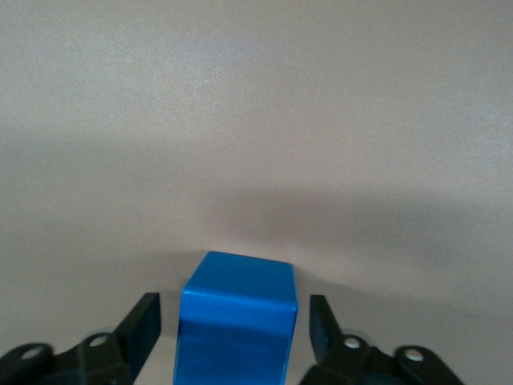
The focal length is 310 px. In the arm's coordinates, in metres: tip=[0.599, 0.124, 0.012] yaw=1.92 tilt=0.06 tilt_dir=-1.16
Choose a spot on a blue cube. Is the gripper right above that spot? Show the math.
Blue cube: at (236, 321)
Spot straight below the gripper: (238, 306)
Offset right in the image ≈ 0.003 m
Offset up in the image ≈ 0.009 m, ignoring height (the point only appears below the landing spot because of the viewpoint)
Image right, in the arm's axes = (cos(yaw), sin(yaw)) = (cos(1.92), sin(1.92)) = (-0.342, 0.940)
Image up, in the arm's axes = (-sin(yaw), cos(yaw)) = (-0.940, -0.342)
Move = offset right * image right + offset up * image up = 0.003 * (-0.342, 0.940) + 0.009 * (-0.940, -0.342) = (-0.009, 0.000) m
Goal = tip + move = (0.599, 0.124) + (-0.009, 0.000) = (0.590, 0.124) m
Distance to move = sqrt((-0.009)^2 + 0.000^2) = 0.009 m
Lined up (within 0.02 m)? 0.009 < 0.02, so yes
